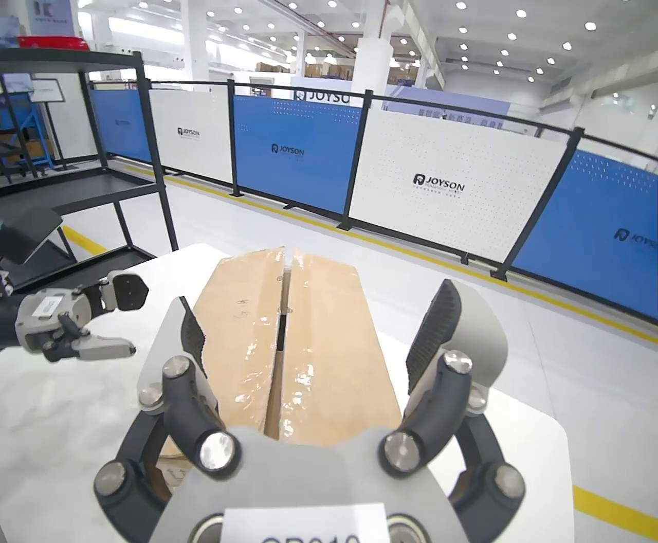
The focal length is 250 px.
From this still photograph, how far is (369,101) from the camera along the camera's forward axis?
6.488 ft

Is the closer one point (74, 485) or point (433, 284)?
point (74, 485)

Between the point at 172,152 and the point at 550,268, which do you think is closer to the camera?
the point at 550,268

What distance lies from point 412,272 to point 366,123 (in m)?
1.329

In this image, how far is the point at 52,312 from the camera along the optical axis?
249mm

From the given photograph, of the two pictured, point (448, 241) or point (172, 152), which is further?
point (172, 152)

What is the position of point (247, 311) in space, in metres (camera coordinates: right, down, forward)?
(-0.082, 0.045, 0.294)

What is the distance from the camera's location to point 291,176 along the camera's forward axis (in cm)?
262.3

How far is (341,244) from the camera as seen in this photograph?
218.0 centimetres

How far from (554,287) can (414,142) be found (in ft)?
5.531

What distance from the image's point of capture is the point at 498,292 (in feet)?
5.953

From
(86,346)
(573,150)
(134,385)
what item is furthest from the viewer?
(573,150)

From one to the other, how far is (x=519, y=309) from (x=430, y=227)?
3.066 ft

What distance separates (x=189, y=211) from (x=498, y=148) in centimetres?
268.9

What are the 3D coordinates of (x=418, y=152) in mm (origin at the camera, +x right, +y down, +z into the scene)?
(832, -995, 1988)

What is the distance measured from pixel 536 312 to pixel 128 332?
2.259 metres

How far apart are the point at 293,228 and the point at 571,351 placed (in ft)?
7.182

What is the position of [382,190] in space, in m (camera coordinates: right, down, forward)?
(0.599, -0.756, 2.262)

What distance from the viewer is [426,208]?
2.146m

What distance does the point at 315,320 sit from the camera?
0.983 ft

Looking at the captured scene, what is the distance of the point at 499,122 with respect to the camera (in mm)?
1662

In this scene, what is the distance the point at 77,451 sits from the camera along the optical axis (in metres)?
0.311

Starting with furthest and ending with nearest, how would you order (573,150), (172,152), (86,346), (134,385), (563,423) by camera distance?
(172,152)
(573,150)
(563,423)
(134,385)
(86,346)
